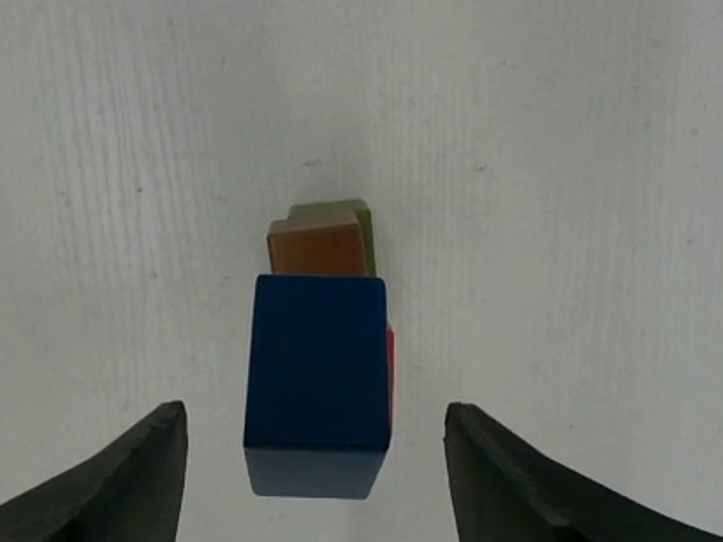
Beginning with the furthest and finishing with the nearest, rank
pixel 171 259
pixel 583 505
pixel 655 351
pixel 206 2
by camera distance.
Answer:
pixel 655 351
pixel 171 259
pixel 206 2
pixel 583 505

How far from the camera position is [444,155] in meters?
0.27

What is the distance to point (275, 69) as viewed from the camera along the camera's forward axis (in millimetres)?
261

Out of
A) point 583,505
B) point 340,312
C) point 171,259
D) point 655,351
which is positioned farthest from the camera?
point 655,351

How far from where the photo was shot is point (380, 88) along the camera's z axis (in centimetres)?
26.6

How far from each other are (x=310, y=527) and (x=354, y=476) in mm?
146

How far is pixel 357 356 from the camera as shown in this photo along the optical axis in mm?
170

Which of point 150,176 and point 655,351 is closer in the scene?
point 150,176

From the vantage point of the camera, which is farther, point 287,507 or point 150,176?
point 287,507

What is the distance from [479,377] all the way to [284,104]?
0.14 m

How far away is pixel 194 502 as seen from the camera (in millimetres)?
298

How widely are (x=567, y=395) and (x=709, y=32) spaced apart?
5.96 inches

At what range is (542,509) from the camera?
86mm

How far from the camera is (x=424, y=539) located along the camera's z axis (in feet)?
1.02

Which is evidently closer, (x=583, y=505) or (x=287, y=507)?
(x=583, y=505)

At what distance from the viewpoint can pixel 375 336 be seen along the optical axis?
172 millimetres

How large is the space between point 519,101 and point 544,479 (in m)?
0.20

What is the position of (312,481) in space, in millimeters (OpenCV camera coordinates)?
(-13, 55, 177)

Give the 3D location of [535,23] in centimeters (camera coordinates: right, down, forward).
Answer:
(6.4, -9.1, 26.4)

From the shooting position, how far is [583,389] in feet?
0.98

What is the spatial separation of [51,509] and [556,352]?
243 millimetres

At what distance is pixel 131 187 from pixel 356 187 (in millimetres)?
87

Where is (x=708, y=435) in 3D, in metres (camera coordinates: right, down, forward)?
(0.154, 0.073, 0.308)
